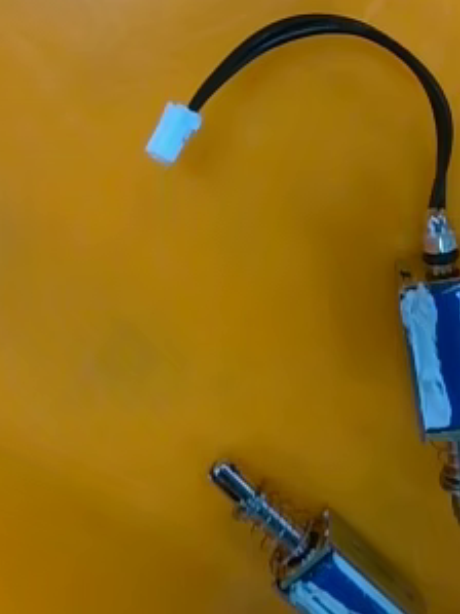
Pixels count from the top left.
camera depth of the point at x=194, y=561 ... 0.166 meters
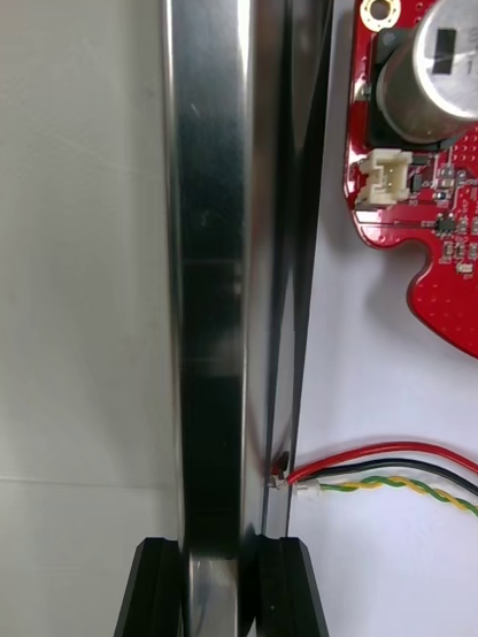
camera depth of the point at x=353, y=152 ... 0.075 meters
